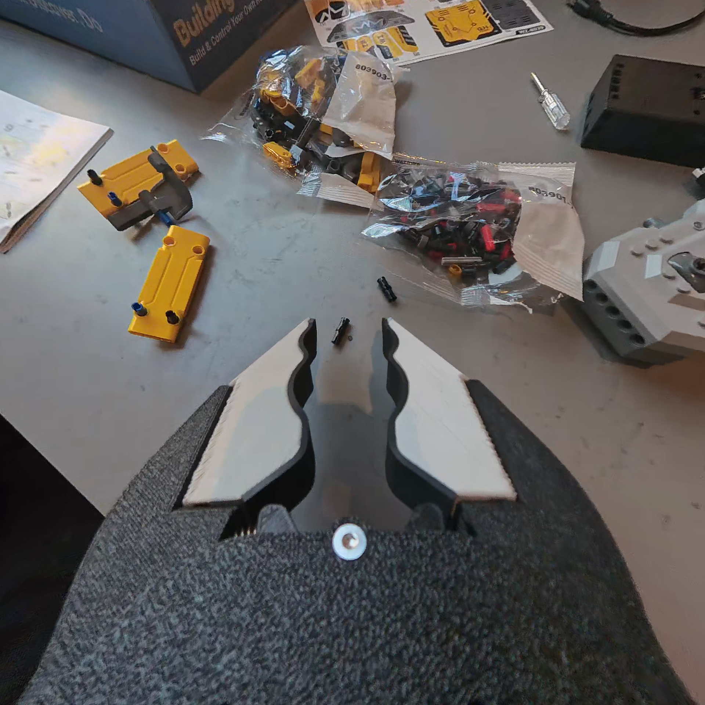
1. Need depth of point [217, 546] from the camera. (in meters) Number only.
0.051
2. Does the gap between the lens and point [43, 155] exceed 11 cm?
Yes
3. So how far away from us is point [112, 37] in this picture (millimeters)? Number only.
243
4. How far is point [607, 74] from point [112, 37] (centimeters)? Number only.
37.8
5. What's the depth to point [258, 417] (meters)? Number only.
0.082
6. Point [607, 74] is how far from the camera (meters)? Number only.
0.199
